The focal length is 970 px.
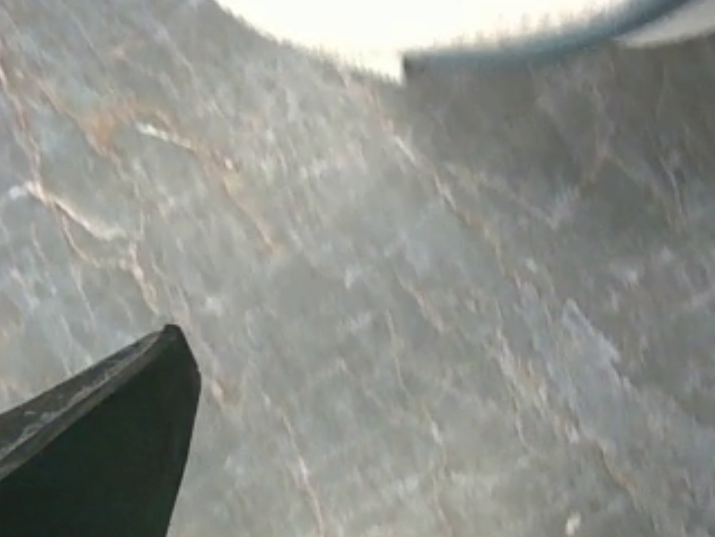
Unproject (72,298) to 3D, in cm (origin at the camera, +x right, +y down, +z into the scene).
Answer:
(-8.4, 0.9, 30.4)

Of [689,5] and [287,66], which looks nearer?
[689,5]

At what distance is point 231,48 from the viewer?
292 mm

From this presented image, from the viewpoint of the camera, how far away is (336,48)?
0.17 m

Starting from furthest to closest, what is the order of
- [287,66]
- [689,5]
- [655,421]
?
1. [287,66]
2. [655,421]
3. [689,5]

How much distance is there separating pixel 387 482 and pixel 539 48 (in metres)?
0.16

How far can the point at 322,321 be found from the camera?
282mm

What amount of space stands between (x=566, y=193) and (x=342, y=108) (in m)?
0.07

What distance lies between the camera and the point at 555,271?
26.3 centimetres

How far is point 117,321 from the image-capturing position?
29.9cm

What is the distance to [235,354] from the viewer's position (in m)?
0.29

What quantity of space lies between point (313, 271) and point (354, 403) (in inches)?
1.55

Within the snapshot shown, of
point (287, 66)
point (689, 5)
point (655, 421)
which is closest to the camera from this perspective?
point (689, 5)

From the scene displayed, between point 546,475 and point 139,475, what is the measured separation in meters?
0.16

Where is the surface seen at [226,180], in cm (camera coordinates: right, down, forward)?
(-3.7, -2.6, 29.1)

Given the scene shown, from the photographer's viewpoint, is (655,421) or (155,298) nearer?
(655,421)

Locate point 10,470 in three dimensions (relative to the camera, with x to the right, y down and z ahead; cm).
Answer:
(-3.2, 1.9, 9.6)

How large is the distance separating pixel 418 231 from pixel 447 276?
15 millimetres

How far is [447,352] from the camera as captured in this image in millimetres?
271

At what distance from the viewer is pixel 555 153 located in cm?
26.4

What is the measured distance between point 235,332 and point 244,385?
0.052 feet

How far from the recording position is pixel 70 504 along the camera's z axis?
110 millimetres

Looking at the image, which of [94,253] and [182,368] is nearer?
[182,368]
